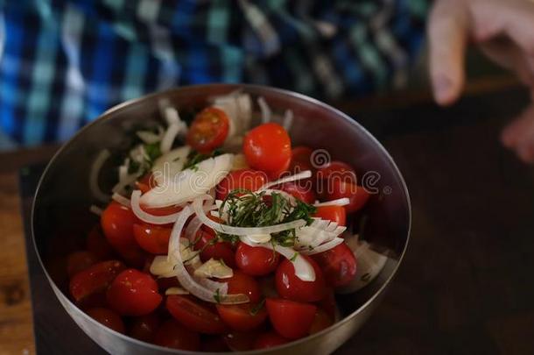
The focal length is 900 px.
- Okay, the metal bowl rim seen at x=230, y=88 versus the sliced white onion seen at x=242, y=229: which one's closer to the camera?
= sliced white onion
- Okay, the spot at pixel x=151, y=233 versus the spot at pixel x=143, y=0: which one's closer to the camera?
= spot at pixel x=151, y=233
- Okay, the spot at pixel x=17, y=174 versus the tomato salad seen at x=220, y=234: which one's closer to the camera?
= tomato salad seen at x=220, y=234
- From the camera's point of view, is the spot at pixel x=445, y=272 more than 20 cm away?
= Yes
